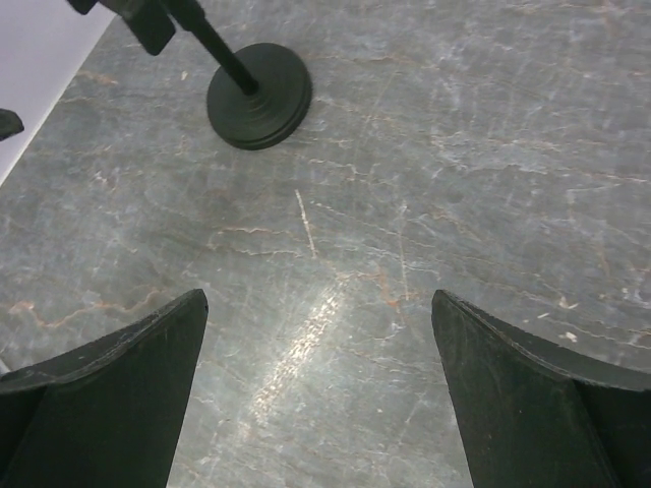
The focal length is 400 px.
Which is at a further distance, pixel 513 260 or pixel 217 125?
pixel 217 125

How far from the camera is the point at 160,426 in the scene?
0.107 metres

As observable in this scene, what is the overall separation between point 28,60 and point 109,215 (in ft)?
0.852

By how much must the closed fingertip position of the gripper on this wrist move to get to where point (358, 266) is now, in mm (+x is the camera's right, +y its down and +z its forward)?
(32, -1, 198)

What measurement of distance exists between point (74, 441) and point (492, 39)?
40.8 centimetres

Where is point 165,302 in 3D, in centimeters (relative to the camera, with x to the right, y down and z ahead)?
(-15.7, 5.7, 39.4)

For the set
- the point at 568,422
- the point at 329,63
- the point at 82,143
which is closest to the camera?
the point at 568,422

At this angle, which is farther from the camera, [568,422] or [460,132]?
[460,132]

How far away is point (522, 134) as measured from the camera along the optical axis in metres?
0.330

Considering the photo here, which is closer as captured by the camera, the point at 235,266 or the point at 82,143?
the point at 235,266

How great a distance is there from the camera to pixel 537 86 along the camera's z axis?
33.4 cm

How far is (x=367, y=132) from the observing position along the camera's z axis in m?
0.368

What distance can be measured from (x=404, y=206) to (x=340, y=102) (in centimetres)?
12.3

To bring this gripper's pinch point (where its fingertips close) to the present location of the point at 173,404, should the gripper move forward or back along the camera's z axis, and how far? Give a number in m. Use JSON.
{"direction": "back", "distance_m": 0.033}

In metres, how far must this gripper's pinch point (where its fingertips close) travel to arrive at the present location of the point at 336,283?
0.202

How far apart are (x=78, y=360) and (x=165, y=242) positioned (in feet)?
1.123

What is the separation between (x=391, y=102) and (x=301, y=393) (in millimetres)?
274

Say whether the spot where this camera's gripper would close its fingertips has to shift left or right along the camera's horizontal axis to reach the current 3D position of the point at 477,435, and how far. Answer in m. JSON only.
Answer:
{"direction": "right", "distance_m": 0.044}

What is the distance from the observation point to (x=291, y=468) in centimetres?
33.0

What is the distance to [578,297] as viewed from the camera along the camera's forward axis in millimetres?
297

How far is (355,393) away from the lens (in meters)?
0.328

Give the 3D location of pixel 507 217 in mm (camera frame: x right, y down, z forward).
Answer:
(149, -22, 321)

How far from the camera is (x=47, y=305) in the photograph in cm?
43.5

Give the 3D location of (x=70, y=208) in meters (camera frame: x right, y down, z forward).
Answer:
(-0.290, -0.041, 0.452)

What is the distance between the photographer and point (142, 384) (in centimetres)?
9.7

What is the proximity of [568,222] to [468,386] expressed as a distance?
0.253 metres

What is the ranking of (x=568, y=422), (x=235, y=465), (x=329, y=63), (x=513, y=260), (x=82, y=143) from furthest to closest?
(x=82, y=143) > (x=329, y=63) > (x=235, y=465) > (x=513, y=260) > (x=568, y=422)
